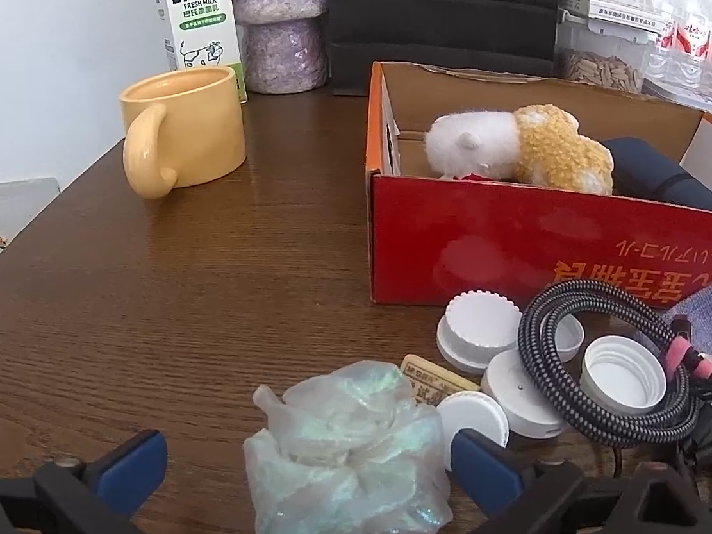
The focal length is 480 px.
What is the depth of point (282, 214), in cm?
31.3
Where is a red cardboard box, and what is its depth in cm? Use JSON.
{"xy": [441, 240], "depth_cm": 20.3}
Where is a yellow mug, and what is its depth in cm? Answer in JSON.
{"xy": [182, 118], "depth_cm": 31.6}
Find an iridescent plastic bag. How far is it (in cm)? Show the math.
Pixel: (345, 463)
Edge pixels: (247, 474), (443, 450)
Span in pixels = √((443 − 247)² + (474 − 450)²) = 197 px
Real span ≈ 5.7 cm
Distance = focal length × real span ÷ span in pixels = 480 × 5.7 ÷ 197 = 13.9 cm
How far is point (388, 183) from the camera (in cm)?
18.8
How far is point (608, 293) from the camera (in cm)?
19.2
